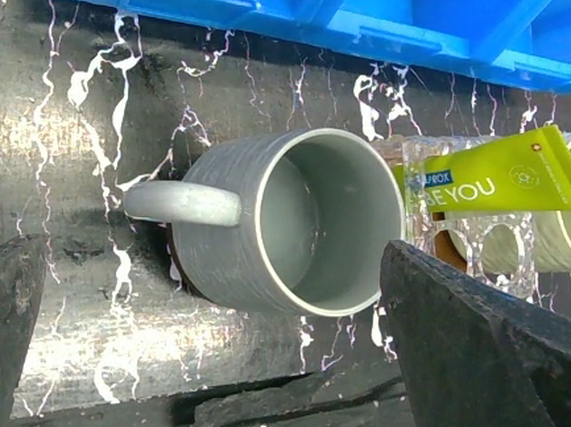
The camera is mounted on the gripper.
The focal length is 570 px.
Prompt: How much approach distance remains between the fingertips and the grey mug? (in inches) Answer in a sentence.
Response: In the pointing direction, the distance still to close between the jaws and the grey mug is 5.3 in.

Prompt: With 6 in more along my pointing direction, would I still be short of the green tube? True or false?
Response: false

Prompt: Determine the left-right offset of the grey mug from the fingertips. (in inches) Answer in a sentence.
Response: The lateral move that lines the hand up with the grey mug is 1.6 in to the right.

Prompt: Before grasping the green tube, does the gripper need to go left? True or false?
Response: false

